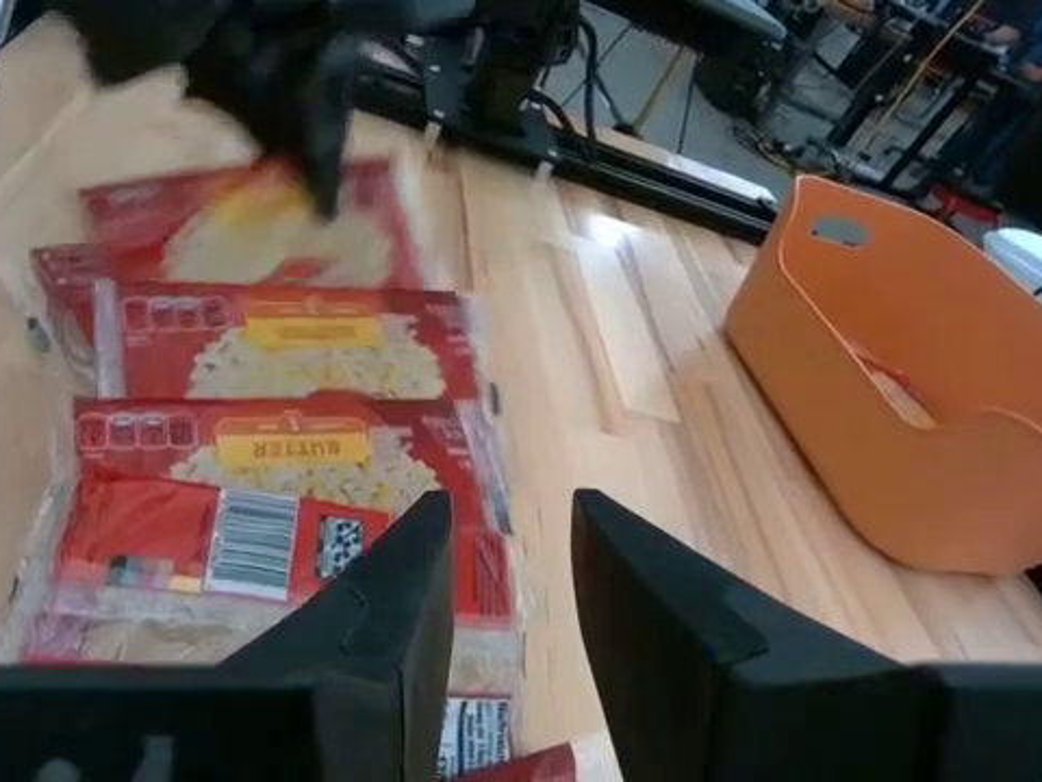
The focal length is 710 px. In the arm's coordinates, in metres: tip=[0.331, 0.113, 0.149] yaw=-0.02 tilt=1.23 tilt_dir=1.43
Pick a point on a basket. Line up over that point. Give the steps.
Basket: at (951, 496)
Where the gripper would land: below the image
Error right in the image ≈ 0.311 m
Error up in the image ≈ 0.181 m
Image right, in the arm's axes = (cos(yaw), sin(yaw)) = (cos(-0.02), sin(-0.02)) = (1.000, -0.020)
Image up, in the arm's axes = (-sin(yaw), cos(yaw)) = (0.020, 1.000)
Move = error right × image right + error up × image up = 0.311 × (1.000, -0.020) + 0.181 × (0.020, 1.000) = (0.315, 0.175) m
Goal = tip + move = (0.331, 0.113) + (0.315, 0.175) = (0.646, 0.288) m
Length of the move = √(0.315² + 0.175²) = 0.360 m
Already lined up (within 0.02 m)? 0.360 ≥ 0.02, so no
